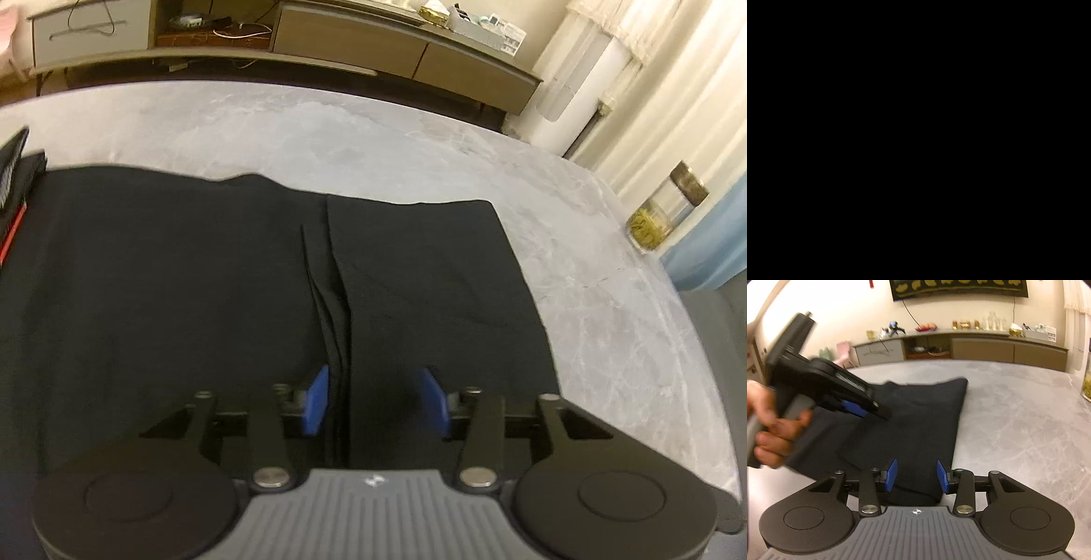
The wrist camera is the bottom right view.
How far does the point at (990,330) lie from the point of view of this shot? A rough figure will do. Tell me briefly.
Roughly 130 cm.
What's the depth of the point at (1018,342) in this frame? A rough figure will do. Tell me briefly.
Depth: 112 cm.
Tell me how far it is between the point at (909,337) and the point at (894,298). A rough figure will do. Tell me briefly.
Just about 57 cm.
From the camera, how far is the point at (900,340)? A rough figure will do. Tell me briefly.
Estimated at 149 cm.
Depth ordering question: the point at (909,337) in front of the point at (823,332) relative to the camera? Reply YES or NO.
YES
